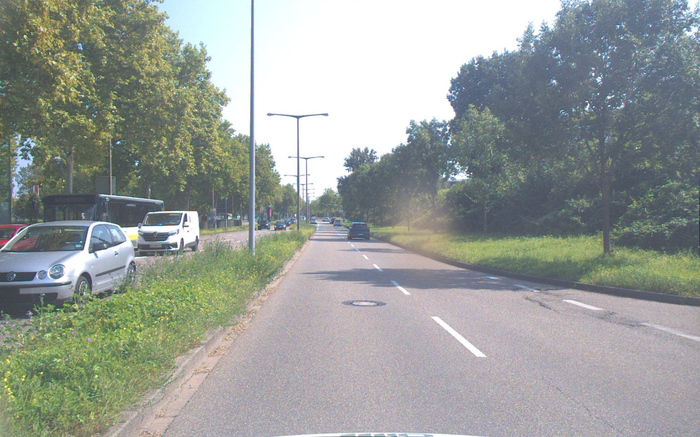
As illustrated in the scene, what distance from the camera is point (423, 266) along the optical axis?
21.1 metres

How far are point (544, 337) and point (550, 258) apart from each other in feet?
42.4

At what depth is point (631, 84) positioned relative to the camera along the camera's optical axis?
17.7m

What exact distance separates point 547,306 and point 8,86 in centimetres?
2664

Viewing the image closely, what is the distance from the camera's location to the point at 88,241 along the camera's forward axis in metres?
11.0

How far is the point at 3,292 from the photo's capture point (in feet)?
29.6

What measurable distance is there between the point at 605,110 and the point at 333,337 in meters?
15.0

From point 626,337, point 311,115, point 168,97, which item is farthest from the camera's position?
point 311,115

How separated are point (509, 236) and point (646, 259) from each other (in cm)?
1426

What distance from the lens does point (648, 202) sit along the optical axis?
23084 millimetres

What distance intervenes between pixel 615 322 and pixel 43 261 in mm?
9018

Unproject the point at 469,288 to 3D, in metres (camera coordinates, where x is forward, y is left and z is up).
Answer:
(13.92, -2.69, -1.65)

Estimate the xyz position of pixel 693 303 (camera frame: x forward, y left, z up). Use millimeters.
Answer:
(11857, -6803, -1695)

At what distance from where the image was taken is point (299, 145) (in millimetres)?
50862

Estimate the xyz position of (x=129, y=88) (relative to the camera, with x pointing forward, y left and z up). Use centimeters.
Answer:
(3095, 1191, 636)

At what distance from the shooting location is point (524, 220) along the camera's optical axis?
34277 millimetres

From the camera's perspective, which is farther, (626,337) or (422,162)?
(422,162)

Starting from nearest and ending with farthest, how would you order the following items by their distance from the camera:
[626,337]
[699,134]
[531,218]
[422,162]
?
[626,337]
[699,134]
[531,218]
[422,162]

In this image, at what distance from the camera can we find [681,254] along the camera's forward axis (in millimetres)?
17873

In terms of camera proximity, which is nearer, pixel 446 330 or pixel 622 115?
pixel 446 330

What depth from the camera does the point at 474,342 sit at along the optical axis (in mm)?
7572

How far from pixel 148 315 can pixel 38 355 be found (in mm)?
1593

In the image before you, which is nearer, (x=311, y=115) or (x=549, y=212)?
(x=549, y=212)
